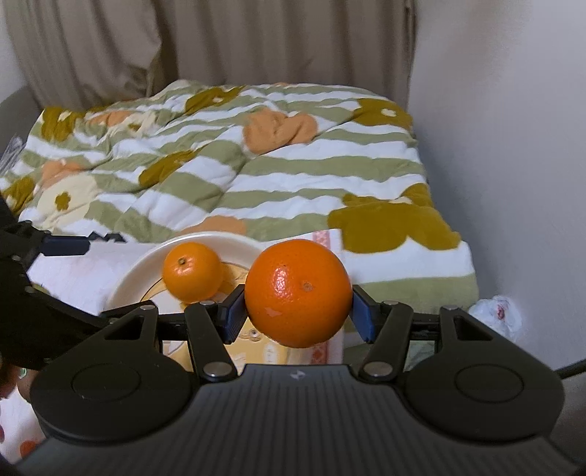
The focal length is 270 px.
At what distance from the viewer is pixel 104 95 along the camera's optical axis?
3.424 ft

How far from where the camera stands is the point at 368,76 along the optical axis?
1142mm

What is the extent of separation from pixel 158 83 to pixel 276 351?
135.6 cm

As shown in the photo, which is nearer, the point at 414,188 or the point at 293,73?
the point at 414,188

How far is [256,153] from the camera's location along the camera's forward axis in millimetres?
727

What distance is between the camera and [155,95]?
3.483 ft

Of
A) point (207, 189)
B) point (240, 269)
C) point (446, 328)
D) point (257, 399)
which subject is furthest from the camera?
point (207, 189)

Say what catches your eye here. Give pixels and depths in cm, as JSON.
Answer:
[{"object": "plate", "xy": [125, 289], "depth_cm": 23.2}, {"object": "orange", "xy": [297, 293], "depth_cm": 11.2}]

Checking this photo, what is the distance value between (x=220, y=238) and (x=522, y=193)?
0.586m

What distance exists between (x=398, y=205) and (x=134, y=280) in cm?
40.7

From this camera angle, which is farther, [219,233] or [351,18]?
[351,18]

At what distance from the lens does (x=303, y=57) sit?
3.573ft

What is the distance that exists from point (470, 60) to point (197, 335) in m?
0.837

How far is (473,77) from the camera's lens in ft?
1.791

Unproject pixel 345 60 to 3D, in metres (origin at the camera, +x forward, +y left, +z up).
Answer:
(1.098, -0.225, 0.769)

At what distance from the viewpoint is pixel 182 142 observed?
2.552 ft

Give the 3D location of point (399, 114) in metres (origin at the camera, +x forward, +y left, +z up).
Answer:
(0.863, -0.362, 0.391)

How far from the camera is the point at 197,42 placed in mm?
1001
